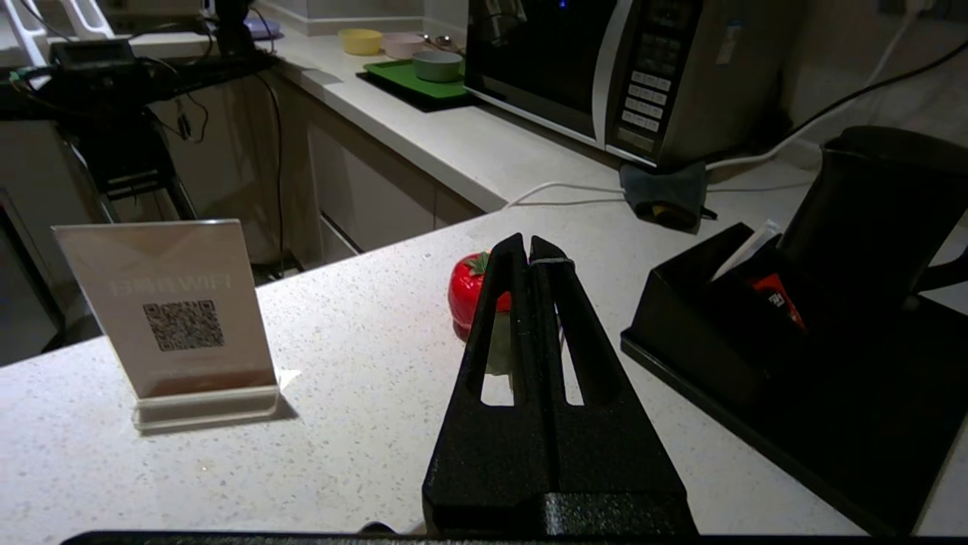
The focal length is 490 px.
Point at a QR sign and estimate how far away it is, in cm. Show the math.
Position in the image: (186, 328)
Opposite edges: (151, 328), (218, 322)
Apparent size = sqrt((218 - 151)**2 + (328 - 322)**2) = 67 px
Physical size ~ 4.4 cm
Distance from the camera = focal length * physical size / apparent size = 490 * 4.4 / 67 = 32.2 cm
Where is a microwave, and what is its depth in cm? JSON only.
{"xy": [643, 76], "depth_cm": 71.8}
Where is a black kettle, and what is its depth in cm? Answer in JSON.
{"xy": [885, 203], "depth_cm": 44.5}
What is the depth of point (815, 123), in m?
0.862
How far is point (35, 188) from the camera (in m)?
1.331
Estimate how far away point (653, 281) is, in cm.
42.2
